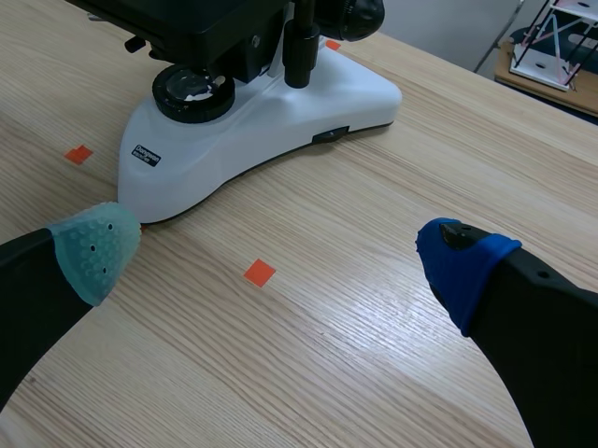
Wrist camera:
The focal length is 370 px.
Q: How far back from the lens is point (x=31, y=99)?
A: 0.382 m
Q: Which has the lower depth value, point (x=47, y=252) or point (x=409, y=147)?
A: Point (x=47, y=252)
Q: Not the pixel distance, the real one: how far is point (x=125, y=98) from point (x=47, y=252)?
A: 0.370 m
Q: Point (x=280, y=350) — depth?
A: 0.275 m
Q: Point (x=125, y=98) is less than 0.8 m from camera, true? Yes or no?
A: Yes
